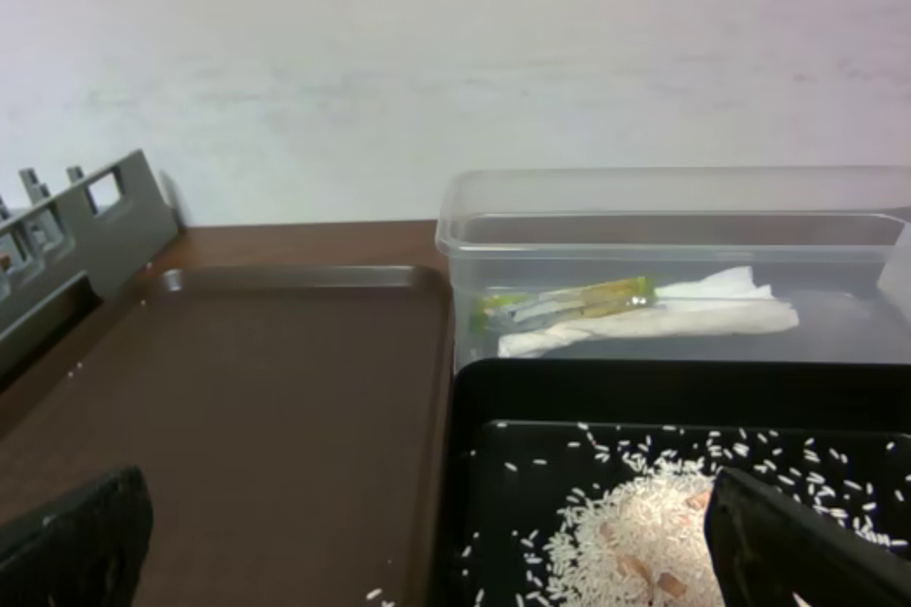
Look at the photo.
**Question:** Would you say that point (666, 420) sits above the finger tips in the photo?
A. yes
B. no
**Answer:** A. yes

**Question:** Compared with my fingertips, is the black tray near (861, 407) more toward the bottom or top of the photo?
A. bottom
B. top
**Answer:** B. top

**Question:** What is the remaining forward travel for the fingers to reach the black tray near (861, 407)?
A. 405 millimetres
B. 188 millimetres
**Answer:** B. 188 millimetres

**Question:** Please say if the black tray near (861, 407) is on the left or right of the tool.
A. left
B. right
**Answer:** B. right

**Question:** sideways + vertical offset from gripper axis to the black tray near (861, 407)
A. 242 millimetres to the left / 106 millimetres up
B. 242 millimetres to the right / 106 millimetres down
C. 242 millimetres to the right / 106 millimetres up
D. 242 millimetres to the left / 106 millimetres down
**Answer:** B. 242 millimetres to the right / 106 millimetres down

